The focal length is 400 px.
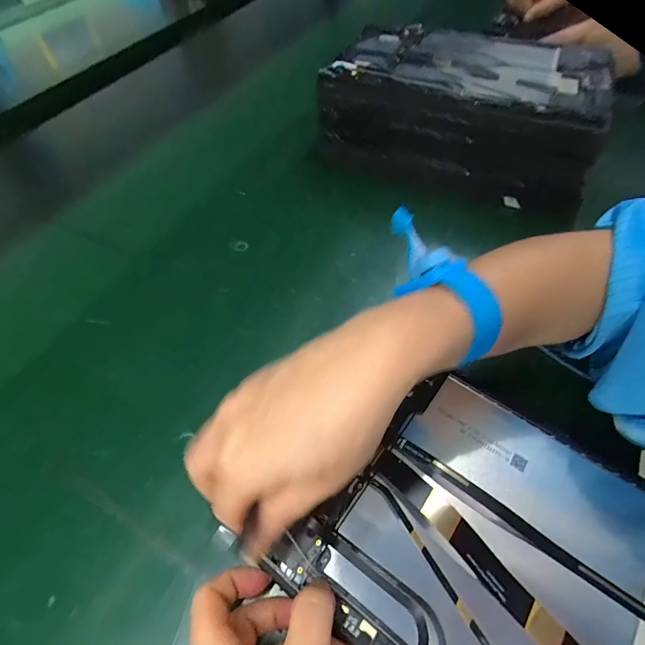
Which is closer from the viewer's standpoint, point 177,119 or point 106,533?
point 106,533

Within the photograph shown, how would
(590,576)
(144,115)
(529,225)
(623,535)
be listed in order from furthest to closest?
1. (144,115)
2. (529,225)
3. (623,535)
4. (590,576)

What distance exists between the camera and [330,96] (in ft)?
1.192

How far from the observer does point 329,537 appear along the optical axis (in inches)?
7.90

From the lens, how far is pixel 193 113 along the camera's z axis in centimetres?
135.0

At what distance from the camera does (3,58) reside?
1.014 m

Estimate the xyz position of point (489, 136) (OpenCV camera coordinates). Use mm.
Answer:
(139, -155, 333)

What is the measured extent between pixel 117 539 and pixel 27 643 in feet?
0.181

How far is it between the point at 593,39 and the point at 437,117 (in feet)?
0.960

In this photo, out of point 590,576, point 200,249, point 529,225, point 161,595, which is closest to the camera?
point 590,576

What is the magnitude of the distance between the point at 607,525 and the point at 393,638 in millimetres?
168

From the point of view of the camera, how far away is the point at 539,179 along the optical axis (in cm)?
34.1

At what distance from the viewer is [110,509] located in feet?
0.754

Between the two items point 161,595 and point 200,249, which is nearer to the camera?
point 161,595

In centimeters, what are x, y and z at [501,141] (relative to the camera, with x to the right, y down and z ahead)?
(14.8, -15.0, 33.0)

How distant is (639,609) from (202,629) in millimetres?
197

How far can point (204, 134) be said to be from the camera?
142.0 centimetres

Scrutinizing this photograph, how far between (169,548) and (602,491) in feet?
0.883

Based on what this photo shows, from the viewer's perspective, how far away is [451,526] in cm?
19.6

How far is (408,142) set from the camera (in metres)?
0.369

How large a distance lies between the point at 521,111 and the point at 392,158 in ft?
0.381

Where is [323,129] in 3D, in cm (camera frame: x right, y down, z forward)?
(0.1, -19.2, 39.6)
